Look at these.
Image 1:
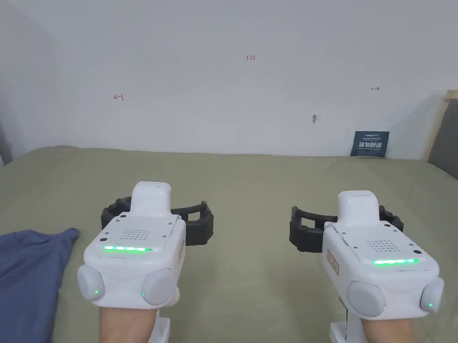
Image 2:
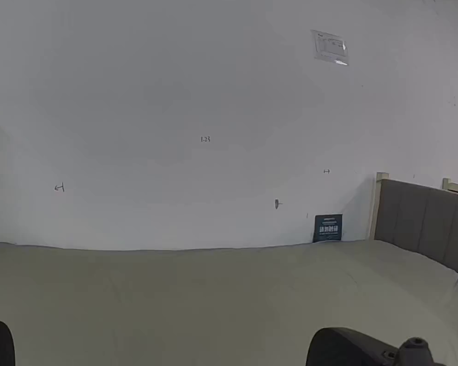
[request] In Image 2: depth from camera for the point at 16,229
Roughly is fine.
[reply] The estimated depth of the point at 16,229 from the camera is 91 cm.
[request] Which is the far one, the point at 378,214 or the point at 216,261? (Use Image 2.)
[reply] From the camera's viewpoint, the farther of the point at 378,214 and the point at 216,261 is the point at 378,214.
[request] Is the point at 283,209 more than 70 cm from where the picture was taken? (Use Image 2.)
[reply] Yes
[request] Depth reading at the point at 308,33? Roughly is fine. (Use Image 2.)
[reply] Along the camera's viewing axis, the point at 308,33 is 118 cm out.
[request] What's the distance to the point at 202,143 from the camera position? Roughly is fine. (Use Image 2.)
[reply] By my estimate, the point at 202,143 is 110 cm from the camera.
